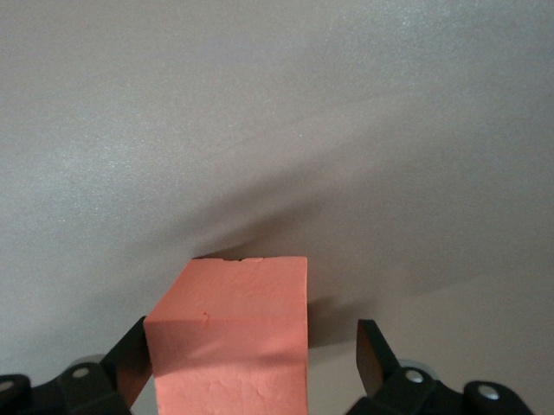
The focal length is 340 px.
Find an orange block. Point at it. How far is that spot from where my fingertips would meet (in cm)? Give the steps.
Where the fingertips would meet: pixel (258, 337), depth ≈ 16.4 cm
Orange block: pixel (228, 328), depth ≈ 12.3 cm
Ahead = object depth - fingertip depth = 12.3 - 16.4 = -4.1 cm
Right of the fingertips ≈ -0.9 cm
Down from the fingertips ≈ -1.9 cm
Straight-line distance = √(ahead² + right² + down²) = √((-4.1)² + (-0.9)² + (-1.9)²) = 4.6 cm
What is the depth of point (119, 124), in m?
0.161
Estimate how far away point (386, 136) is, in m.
0.156
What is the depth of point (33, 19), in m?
0.149
